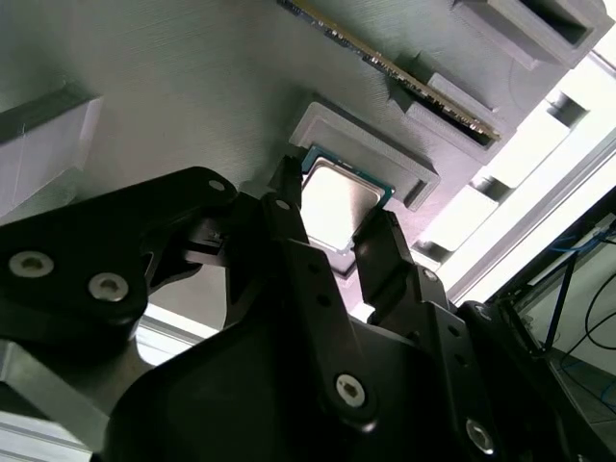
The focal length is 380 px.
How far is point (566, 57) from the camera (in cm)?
11.0
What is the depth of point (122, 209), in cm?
8.6
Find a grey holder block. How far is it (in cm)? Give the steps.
Pixel: (328, 127)
Edges: (301, 118), (431, 190)
Size in pixels = √((431 - 301)² + (190 - 118)²) = 149 px
True size ≈ 5.8 cm
Depth = focal length · true size / size in pixels = 380 · 5.8 / 149 = 14.8 cm
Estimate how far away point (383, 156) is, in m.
0.142
